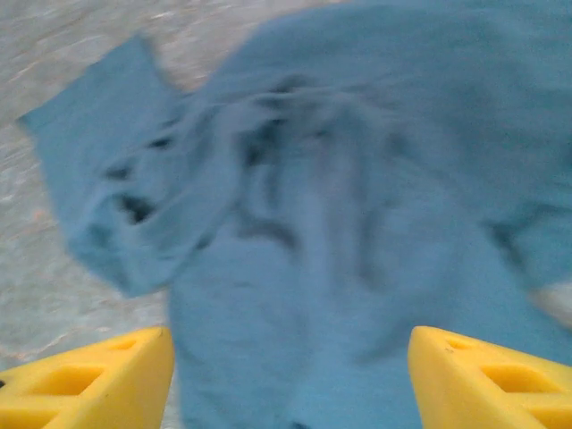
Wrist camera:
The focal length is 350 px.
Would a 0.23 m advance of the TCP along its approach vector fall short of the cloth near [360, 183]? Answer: No.
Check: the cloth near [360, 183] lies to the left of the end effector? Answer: No.
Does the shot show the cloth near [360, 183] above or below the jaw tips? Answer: Above.
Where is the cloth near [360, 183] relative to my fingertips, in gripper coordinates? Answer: 0.051 m right, 0.021 m down, 0.170 m forward.
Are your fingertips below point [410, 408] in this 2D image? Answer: No.
